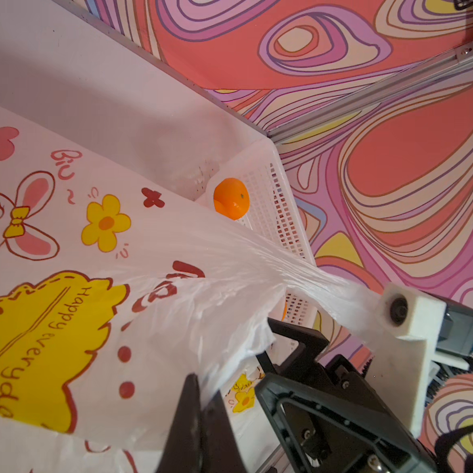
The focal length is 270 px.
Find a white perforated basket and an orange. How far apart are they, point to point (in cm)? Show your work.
White perforated basket: pixel (272, 217), depth ≈ 58.9 cm
Orange: pixel (231, 195), depth ≈ 52.5 cm
Offset in the image plane ≈ 10.2 cm
Depth offset = 58.9 − 52.5 = 6.4 cm
Straight-line distance = √(offset in the image plane² + depth offset²) = √(10.2² + 6.4²) = 12.0 cm
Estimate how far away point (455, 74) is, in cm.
56.4
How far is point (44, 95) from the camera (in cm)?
32.2
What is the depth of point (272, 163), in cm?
52.8
